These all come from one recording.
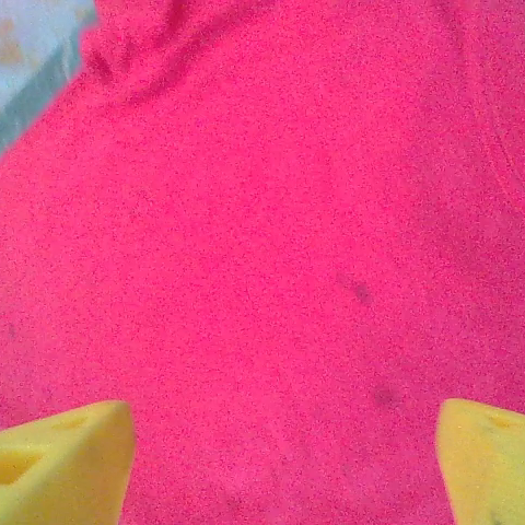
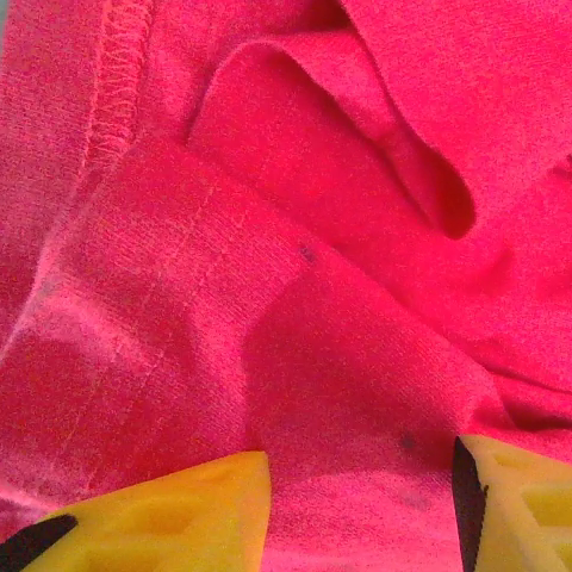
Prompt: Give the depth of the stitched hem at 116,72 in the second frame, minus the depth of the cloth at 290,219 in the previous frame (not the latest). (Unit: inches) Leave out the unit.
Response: -7.1

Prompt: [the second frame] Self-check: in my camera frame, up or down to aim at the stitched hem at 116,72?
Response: up

